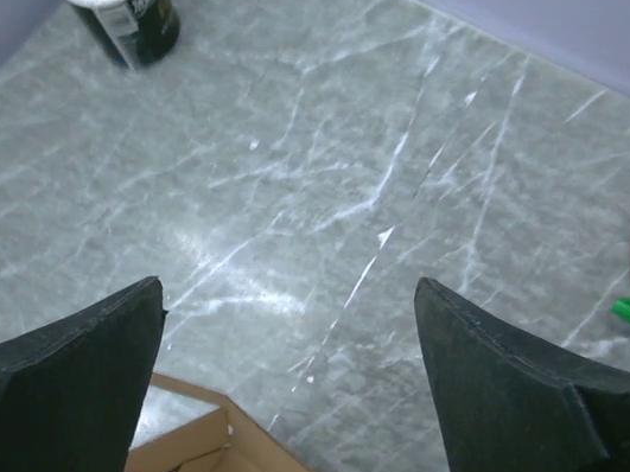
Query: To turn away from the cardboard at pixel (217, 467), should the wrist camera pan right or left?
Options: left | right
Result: right
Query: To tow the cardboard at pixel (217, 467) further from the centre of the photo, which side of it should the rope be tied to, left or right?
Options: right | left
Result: left
